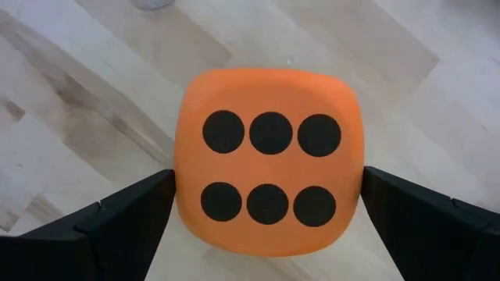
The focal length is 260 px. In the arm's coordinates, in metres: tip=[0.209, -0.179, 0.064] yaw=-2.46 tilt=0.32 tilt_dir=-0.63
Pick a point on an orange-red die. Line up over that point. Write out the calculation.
Orange-red die: at (268, 162)
Spot straight below the gripper: (273, 181)
Offset right in the image ≈ -0.002 m
Offset up in the image ≈ 0.009 m
Image right, in the arm's axes = (cos(yaw), sin(yaw)) = (cos(-2.46), sin(-2.46)) = (-0.777, -0.630)
Image up, in the arm's axes = (-sin(yaw), cos(yaw)) = (0.630, -0.777)
Move = offset right × image right + offset up × image up = -0.002 × (-0.777, -0.630) + 0.009 × (0.630, -0.777) = (0.007, -0.006) m
Goal = tip + move = (0.209, -0.179) + (0.007, -0.006) = (0.216, -0.185) m
Length of the move = √(0.007² + (-0.006)²) = 0.009 m
Already lined up (within 0.02 m)? 0.009 < 0.02, so yes
